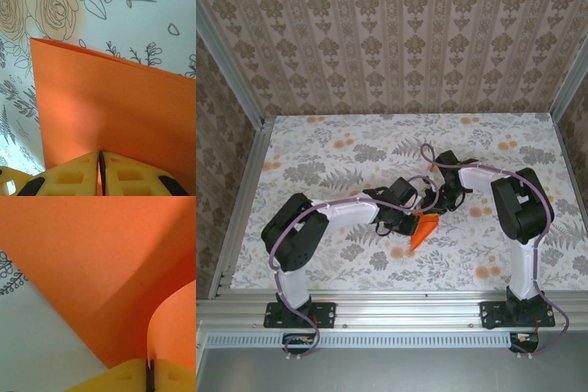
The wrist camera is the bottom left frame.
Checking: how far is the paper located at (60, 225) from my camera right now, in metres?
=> 0.090 m
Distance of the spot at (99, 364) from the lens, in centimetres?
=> 10.4 cm
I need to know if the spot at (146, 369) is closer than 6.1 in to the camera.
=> Yes
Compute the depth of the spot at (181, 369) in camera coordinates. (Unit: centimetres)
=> 8.2 cm
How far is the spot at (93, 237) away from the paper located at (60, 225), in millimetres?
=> 10 mm
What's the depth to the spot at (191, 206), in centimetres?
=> 9.4 cm
